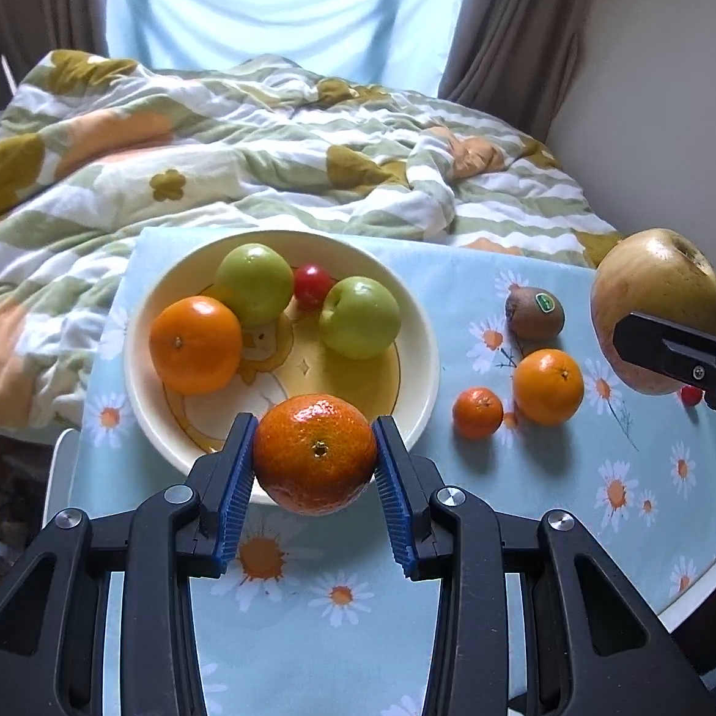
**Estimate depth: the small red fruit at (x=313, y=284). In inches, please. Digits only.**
10.4

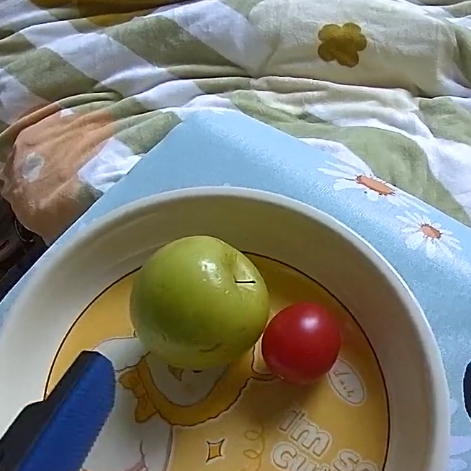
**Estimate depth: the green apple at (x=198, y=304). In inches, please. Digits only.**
6.1

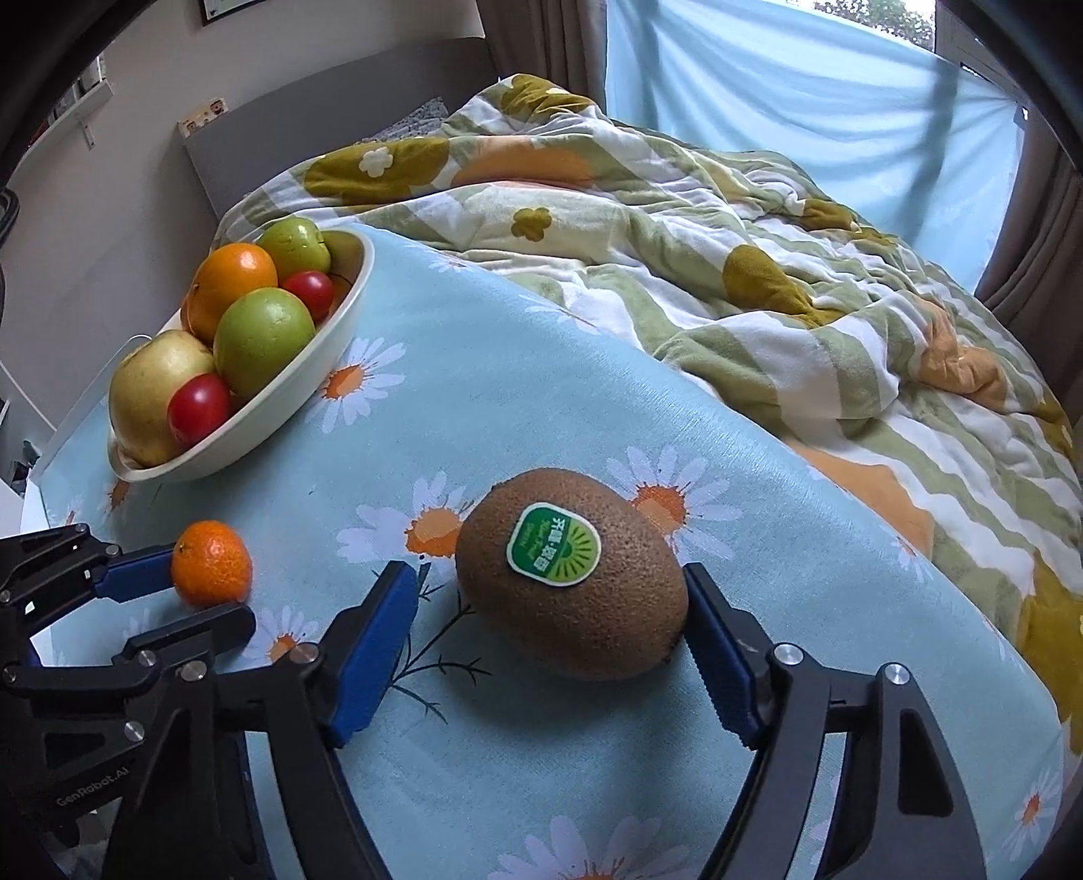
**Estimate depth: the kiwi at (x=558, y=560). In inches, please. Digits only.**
3.6

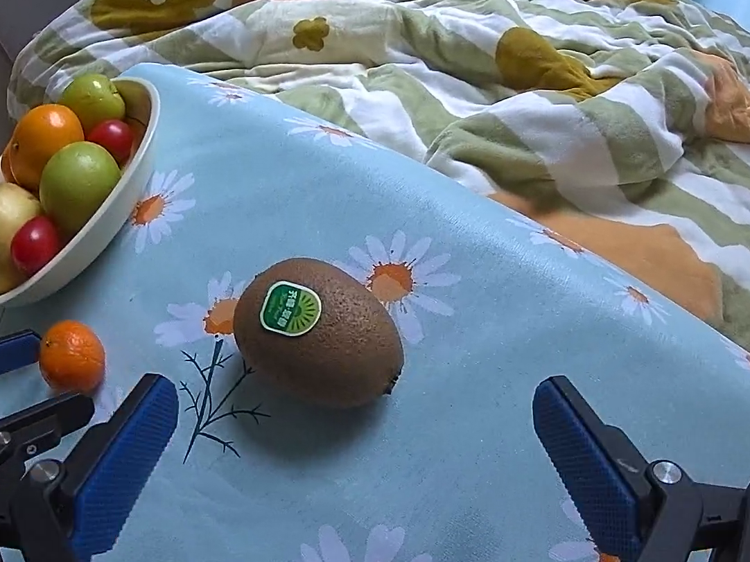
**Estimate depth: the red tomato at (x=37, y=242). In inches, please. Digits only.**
6.9

